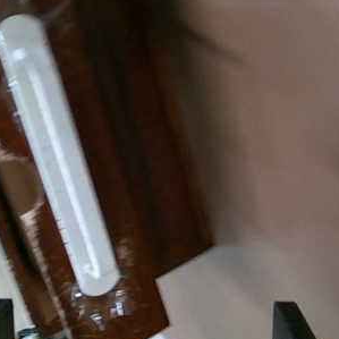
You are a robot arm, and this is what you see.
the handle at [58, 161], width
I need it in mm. I'd say 34 millimeters.
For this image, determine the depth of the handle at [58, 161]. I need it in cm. Looks like 30.8 centimeters.
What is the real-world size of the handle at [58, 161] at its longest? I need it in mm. I make the handle at [58, 161] about 220 millimeters.
